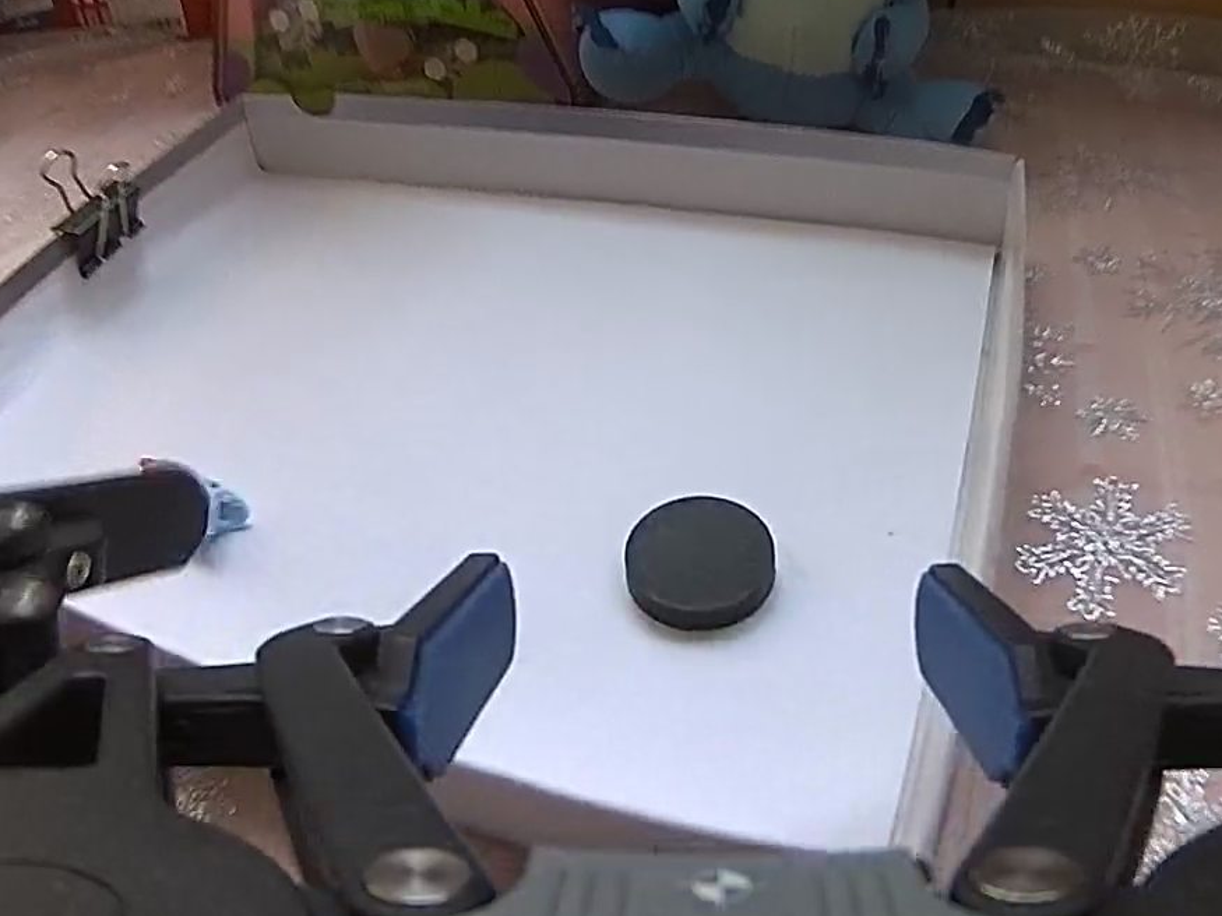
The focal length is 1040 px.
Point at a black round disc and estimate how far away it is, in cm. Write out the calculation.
Position in the image: (700, 563)
Edges: (623, 565), (777, 565)
Apparent size = 777 − 623 = 154 px
Physical size ≈ 3.4 cm
Depth = focal length × physical size / apparent size = 1040 × 3.4 / 154 = 23.0 cm
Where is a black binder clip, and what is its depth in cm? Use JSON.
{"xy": [99, 228], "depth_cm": 31.3}
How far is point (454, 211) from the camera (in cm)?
35.8
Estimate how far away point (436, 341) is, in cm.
29.9
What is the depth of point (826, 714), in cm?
20.0
